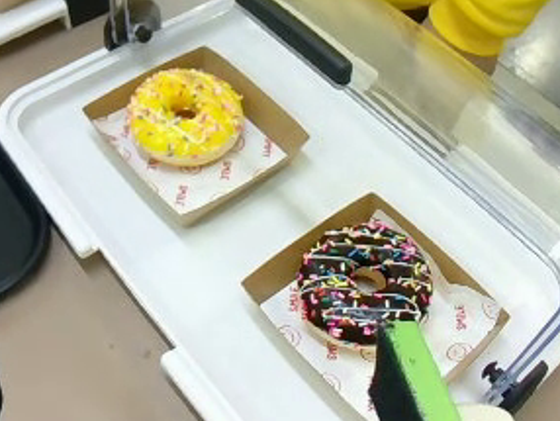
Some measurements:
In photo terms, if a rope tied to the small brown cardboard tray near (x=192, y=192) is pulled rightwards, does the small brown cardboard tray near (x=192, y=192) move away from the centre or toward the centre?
toward the centre

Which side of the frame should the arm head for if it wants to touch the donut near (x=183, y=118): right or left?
left

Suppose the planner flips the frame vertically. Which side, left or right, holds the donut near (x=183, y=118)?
left

